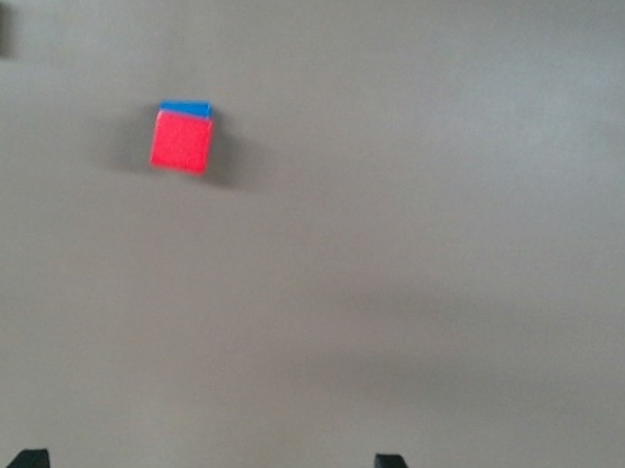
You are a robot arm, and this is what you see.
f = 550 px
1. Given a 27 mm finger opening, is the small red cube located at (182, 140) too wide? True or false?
true
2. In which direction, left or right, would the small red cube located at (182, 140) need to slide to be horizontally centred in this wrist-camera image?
right
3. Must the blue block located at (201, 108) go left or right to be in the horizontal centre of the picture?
right
